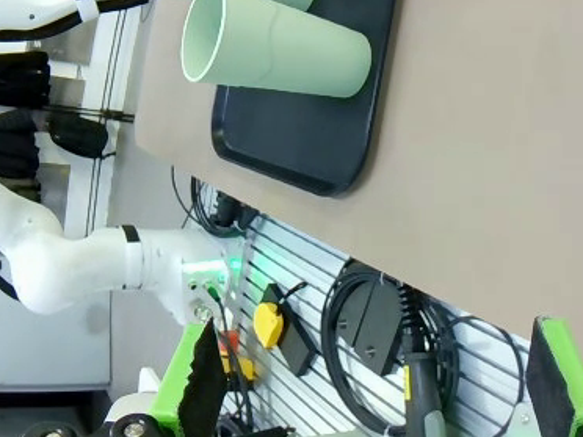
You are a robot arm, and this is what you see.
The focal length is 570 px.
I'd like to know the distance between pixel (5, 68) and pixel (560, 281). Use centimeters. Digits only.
407.7
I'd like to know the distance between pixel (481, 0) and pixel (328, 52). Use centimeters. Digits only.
14.3
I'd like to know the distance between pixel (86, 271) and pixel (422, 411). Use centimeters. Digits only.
59.8
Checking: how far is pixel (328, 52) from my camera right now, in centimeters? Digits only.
48.4
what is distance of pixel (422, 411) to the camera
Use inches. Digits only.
23.0
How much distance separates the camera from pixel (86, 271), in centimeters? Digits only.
91.7
